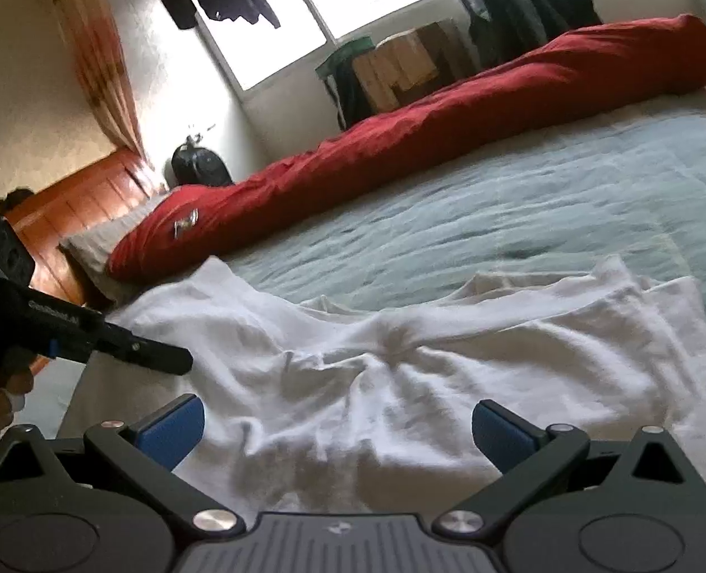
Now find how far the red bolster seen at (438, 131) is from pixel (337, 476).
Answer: Going straight from pixel (337, 476) to the red bolster seen at (438, 131) covers 0.69 m.
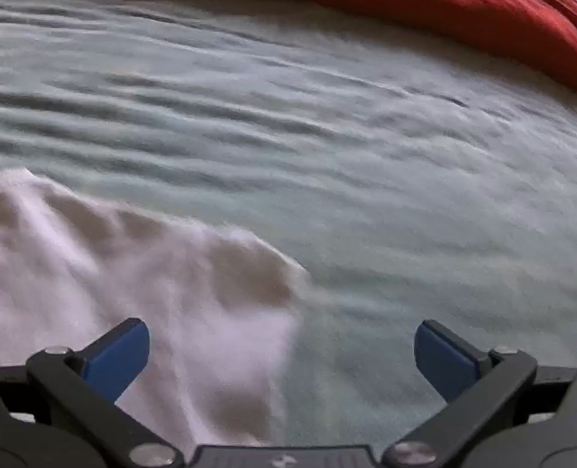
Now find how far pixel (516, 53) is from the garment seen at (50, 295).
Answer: Going straight from the garment seen at (50, 295) to pixel (516, 53) covers 0.81 m.
